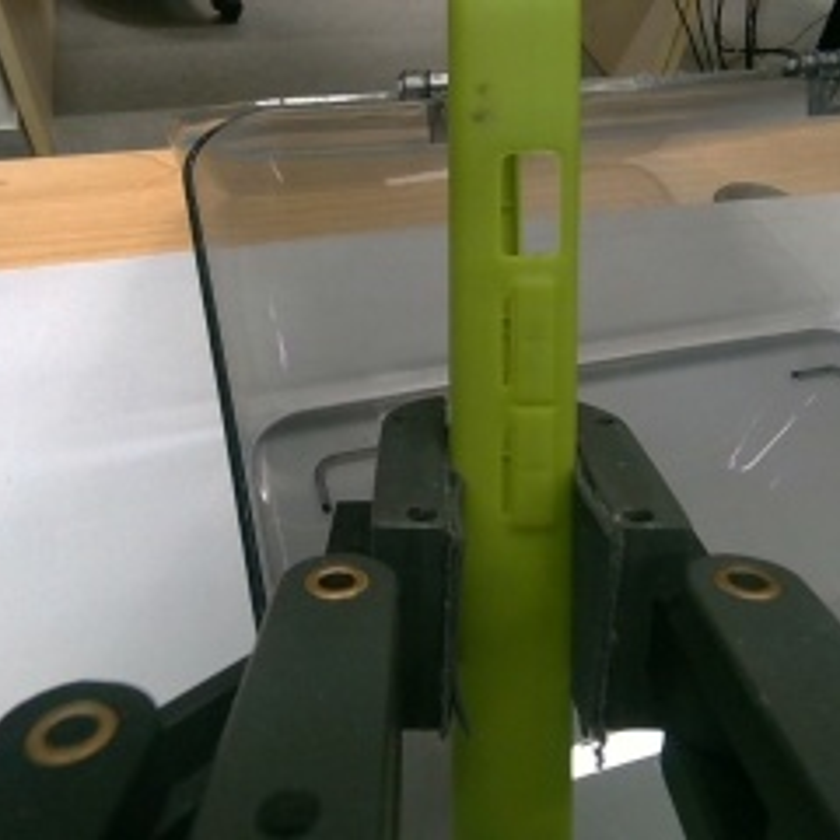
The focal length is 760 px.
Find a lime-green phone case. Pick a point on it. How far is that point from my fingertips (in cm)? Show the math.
Where the fingertips would meet: at (491, 462), depth ≈ 11.2 cm
Lime-green phone case: at (516, 383), depth ≈ 9.0 cm
Forward = object depth - fingertip depth = 9.0 - 11.2 = -2.2 cm
Right of the fingertips ≈ 0.1 cm
Down from the fingertips ≈ -1.1 cm
Distance = sqrt(forward^2 + right^2 + down^2) = sqrt((-2.2)^2 + 0.1^2 + (-1.1)^2) = 2.5 cm
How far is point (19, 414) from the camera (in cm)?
22.2
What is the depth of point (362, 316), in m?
0.26
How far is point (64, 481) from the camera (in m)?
0.21
